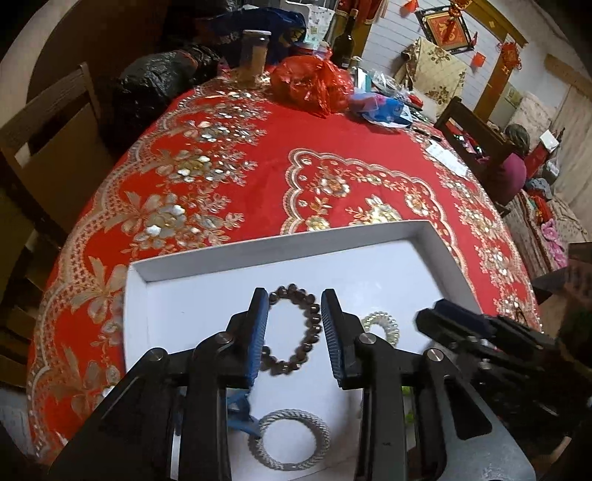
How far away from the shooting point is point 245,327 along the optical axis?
0.290 ft

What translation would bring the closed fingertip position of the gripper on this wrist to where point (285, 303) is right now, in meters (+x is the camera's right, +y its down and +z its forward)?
(-0.007, 0.019, 0.069)

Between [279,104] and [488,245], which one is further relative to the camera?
[279,104]

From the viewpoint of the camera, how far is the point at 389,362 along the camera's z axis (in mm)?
64

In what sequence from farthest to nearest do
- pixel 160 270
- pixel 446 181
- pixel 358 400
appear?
pixel 446 181 → pixel 160 270 → pixel 358 400

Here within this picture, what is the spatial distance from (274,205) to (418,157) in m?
0.400

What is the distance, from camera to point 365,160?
14.88 inches

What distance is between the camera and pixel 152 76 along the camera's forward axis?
1.380 ft

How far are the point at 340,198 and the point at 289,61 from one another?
0.427 m

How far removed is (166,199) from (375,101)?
0.500 meters

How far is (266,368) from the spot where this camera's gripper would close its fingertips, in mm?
76

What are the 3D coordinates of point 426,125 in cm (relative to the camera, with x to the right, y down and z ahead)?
(50.0, -43.9, 66.6)

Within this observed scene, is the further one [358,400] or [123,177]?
[123,177]

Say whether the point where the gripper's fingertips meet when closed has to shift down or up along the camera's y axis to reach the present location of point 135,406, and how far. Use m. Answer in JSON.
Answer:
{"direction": "down", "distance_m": 0.017}

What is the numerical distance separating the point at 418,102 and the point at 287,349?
1598 mm

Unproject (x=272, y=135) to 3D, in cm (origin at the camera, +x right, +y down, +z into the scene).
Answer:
(-3.5, -18.7, 36.8)

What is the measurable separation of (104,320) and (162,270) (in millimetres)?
84

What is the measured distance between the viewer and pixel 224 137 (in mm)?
342

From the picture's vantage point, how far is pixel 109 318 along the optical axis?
15.4 centimetres

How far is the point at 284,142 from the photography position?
36.0cm

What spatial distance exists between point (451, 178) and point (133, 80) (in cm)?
87.7

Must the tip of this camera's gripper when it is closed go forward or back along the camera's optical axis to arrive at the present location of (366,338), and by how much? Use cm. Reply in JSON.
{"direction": "back", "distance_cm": 5.3}

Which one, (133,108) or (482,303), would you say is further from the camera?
(133,108)

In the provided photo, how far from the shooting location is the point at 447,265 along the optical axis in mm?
238

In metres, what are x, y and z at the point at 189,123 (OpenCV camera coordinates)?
(-0.195, -0.224, 0.357)

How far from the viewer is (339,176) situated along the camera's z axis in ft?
1.087

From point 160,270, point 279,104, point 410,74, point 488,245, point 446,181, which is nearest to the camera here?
point 160,270
